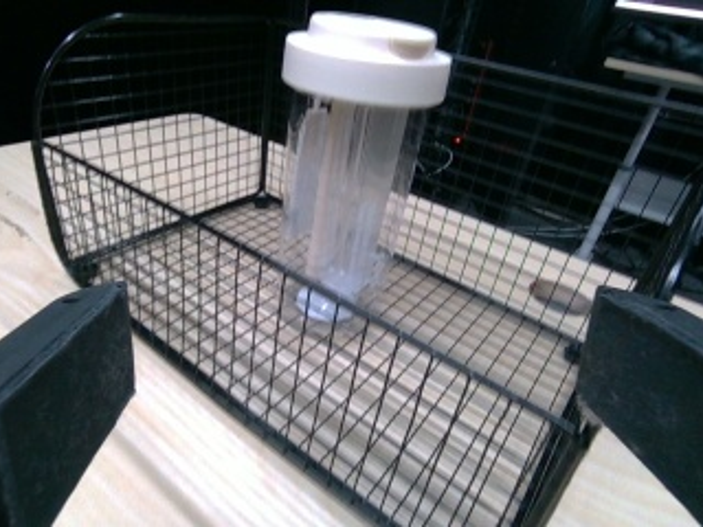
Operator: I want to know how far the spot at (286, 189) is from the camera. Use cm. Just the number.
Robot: 26.7
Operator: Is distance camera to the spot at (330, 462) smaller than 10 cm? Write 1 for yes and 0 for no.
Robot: 0
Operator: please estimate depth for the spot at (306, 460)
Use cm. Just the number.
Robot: 22.5
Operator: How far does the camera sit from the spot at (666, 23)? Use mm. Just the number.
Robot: 1509
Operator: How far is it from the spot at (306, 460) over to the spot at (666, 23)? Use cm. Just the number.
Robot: 179.2
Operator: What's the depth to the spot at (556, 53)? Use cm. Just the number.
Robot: 143.8
